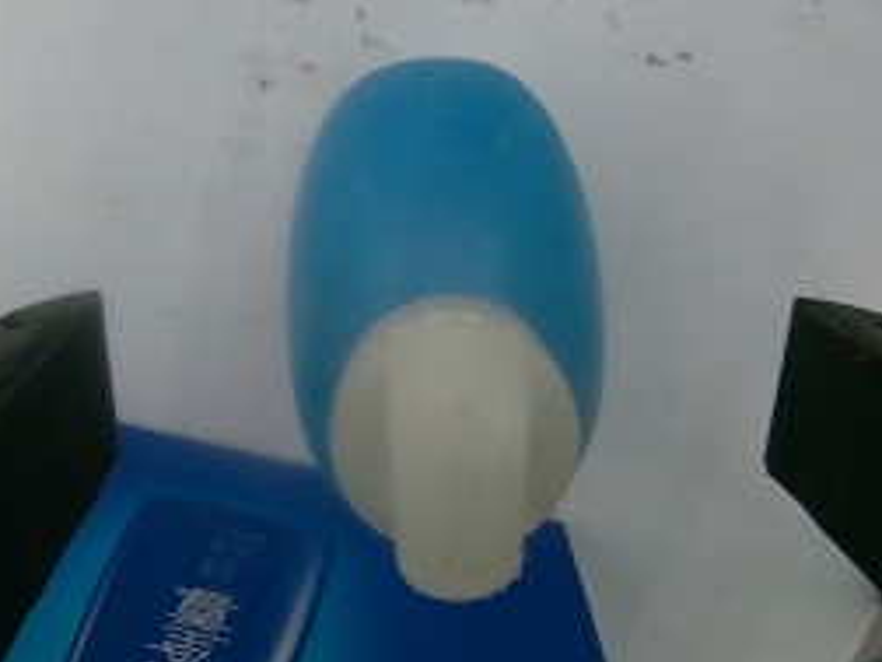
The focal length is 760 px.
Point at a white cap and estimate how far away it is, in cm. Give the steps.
Position in the image: (453, 404)
Opposite edges: (376, 328), (525, 531)
Span in the image = √((525 - 376)² + (531 - 328)²) = 252 px
Physical span ≈ 3.2 cm
Depth = focal length × physical span / span in the image = 760 × 3.2 / 252 = 9.7 cm
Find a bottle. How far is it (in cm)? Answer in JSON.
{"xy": [442, 274], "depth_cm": 10.7}
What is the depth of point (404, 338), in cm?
10.1
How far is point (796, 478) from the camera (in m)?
0.092
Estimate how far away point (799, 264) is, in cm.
28.0
